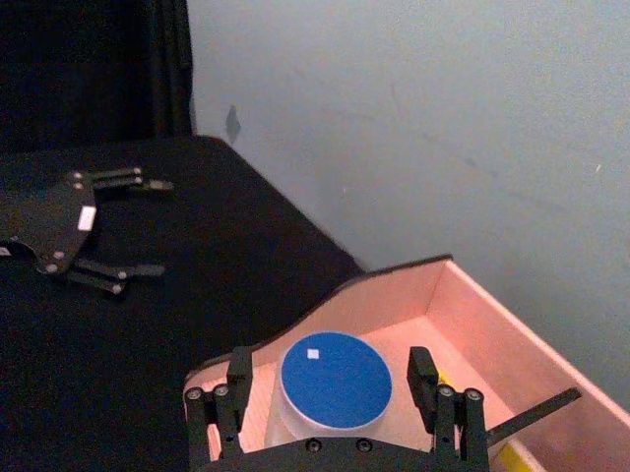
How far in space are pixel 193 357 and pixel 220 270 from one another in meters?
0.122

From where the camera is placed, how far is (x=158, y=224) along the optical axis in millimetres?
511

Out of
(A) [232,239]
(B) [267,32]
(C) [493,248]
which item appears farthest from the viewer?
(B) [267,32]

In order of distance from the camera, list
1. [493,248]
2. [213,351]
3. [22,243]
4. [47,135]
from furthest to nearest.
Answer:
[47,135]
[213,351]
[493,248]
[22,243]

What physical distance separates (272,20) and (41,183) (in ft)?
1.358

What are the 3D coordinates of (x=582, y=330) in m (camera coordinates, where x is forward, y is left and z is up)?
(0.274, -0.193, -0.068)

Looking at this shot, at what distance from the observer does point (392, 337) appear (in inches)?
10.96

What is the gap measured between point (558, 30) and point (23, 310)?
1.617 feet

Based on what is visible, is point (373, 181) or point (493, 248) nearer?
point (493, 248)

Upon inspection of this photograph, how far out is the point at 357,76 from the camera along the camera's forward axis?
1.339 ft

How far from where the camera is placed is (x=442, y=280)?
27.6 centimetres

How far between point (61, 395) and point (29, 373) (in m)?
0.040

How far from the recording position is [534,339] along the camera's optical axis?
217 mm

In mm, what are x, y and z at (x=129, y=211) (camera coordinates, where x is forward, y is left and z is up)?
(527, 250, 33)

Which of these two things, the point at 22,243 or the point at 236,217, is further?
the point at 236,217

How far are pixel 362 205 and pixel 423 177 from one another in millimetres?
103

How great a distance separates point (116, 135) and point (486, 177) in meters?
0.771

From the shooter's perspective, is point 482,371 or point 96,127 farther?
point 96,127

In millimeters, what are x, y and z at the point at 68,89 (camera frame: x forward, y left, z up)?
(727, 462, 278)

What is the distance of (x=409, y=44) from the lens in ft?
1.121

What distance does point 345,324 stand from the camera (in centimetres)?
26.1

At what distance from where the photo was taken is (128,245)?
467 mm

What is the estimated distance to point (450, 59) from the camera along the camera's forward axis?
311 mm
